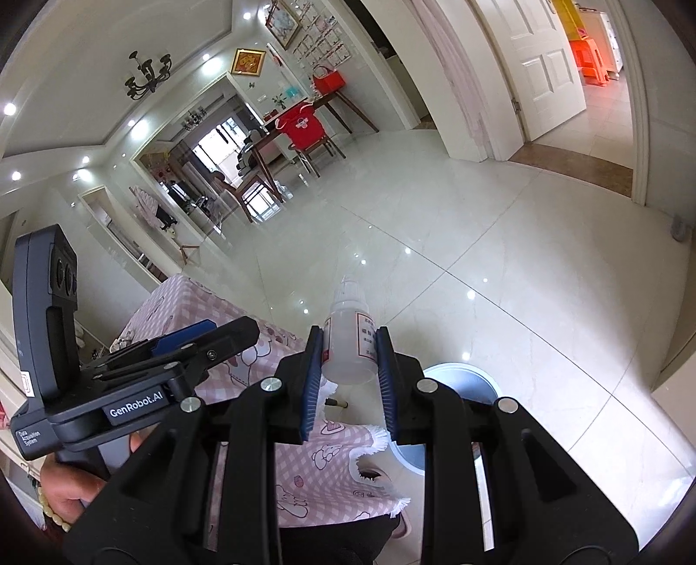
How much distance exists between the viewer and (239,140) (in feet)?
13.81

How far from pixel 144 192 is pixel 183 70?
197.5 cm

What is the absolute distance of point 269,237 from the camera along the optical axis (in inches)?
94.57

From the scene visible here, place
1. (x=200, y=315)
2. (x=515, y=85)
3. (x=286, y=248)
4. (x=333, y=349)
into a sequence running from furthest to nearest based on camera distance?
(x=286, y=248) → (x=515, y=85) → (x=200, y=315) → (x=333, y=349)

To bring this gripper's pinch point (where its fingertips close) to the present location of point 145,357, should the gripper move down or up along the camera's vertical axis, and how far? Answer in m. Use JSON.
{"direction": "down", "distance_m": 0.026}

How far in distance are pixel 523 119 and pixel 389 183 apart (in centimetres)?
105.7

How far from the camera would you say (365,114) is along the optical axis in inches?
110.68

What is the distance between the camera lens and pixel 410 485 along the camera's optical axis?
57.7cm

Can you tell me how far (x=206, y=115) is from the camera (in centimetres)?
379.6

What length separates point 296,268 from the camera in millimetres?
1728

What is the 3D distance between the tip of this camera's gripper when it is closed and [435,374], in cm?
54.1

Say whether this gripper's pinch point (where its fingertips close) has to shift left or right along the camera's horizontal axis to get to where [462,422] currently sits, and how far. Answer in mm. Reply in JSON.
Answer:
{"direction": "right", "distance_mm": 30}

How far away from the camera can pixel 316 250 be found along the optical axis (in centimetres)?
175.3

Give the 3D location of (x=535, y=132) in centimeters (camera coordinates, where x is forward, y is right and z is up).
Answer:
(124.8, 117.8, 88.2)

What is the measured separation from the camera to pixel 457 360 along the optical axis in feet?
2.59

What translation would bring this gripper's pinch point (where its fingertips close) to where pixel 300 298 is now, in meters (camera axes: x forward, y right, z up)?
(1.357, -0.285, -0.121)

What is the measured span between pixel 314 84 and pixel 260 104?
138.1 centimetres

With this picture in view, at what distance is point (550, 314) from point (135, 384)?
0.97 meters

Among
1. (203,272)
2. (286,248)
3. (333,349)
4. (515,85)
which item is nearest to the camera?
(333,349)

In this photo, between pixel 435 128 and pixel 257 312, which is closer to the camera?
pixel 257 312

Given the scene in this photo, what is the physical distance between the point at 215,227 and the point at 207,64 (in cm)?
284.1

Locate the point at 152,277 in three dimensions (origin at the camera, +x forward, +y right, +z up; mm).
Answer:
(2708, -2494, -97)

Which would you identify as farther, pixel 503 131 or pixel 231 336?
pixel 503 131

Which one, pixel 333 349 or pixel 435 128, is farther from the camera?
pixel 435 128

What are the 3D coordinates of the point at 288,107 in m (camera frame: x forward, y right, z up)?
(3.664, -1.006, 2.612)

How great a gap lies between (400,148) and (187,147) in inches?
160.51

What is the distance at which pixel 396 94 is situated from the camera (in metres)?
2.20
